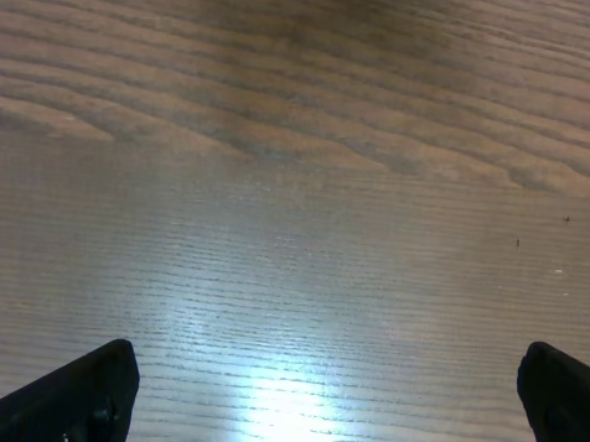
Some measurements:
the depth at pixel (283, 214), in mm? 245
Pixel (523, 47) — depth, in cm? 24
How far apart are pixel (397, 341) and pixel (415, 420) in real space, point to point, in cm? 6
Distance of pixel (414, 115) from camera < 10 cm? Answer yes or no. No.
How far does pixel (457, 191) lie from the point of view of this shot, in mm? 249
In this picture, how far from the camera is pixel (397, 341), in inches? 10
